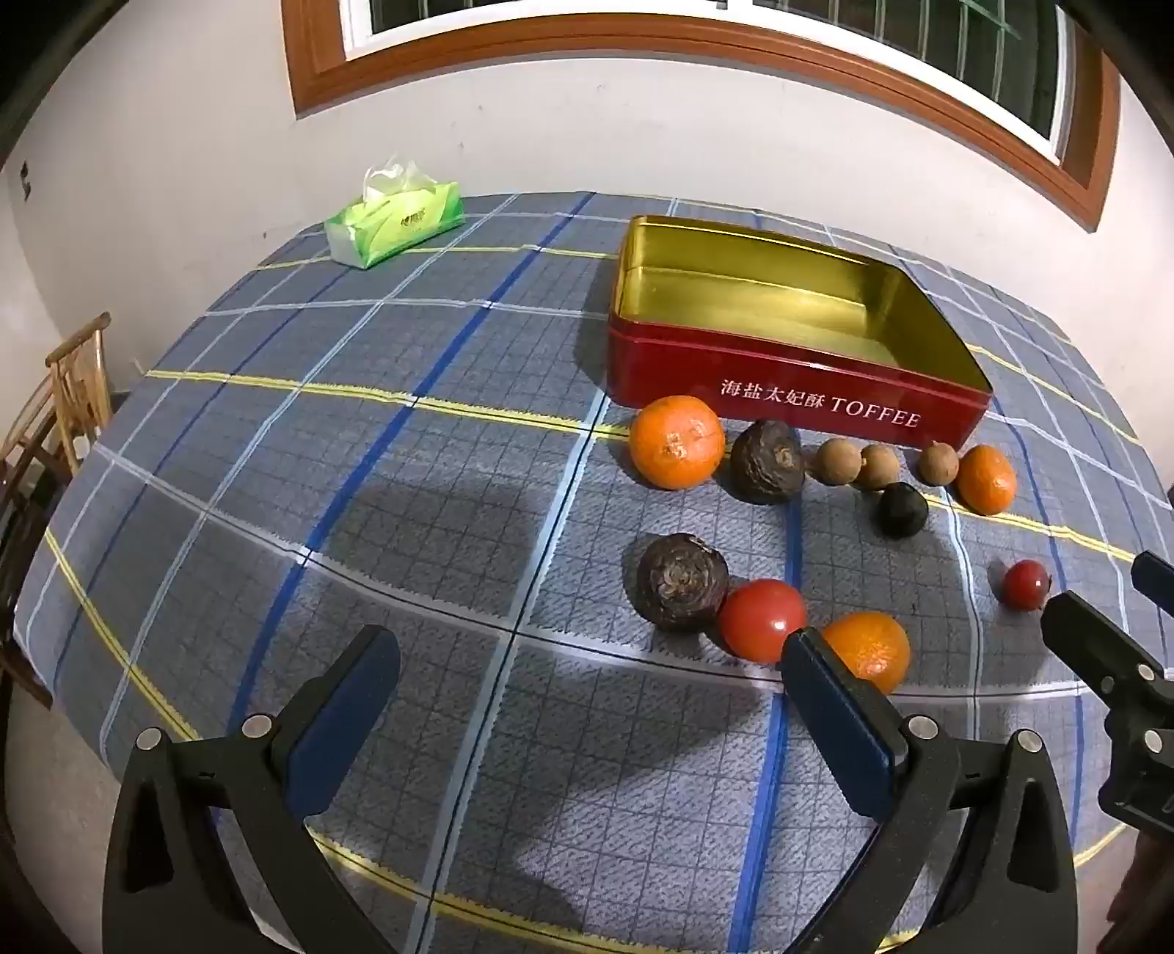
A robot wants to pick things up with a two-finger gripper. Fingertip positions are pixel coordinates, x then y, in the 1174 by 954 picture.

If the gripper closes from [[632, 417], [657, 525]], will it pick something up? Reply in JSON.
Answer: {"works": true}

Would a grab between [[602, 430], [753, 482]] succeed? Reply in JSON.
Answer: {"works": false, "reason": "blocked"}

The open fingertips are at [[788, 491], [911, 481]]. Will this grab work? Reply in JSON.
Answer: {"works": false, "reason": "blocked"}

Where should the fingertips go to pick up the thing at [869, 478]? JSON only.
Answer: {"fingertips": [[865, 554], [916, 481]]}

